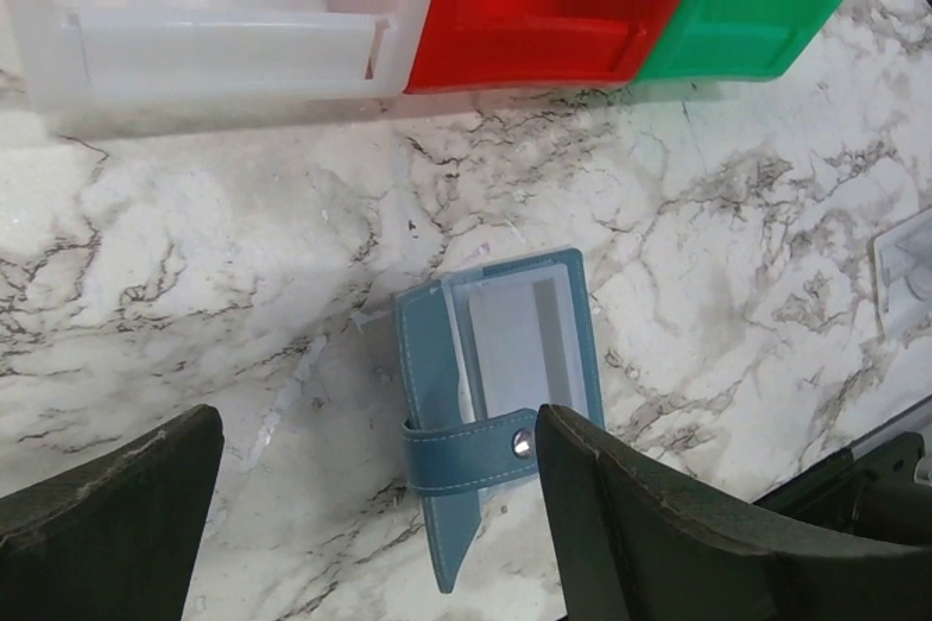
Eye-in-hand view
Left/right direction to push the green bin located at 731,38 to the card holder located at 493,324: left.
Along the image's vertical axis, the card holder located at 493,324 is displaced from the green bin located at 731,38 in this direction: down.
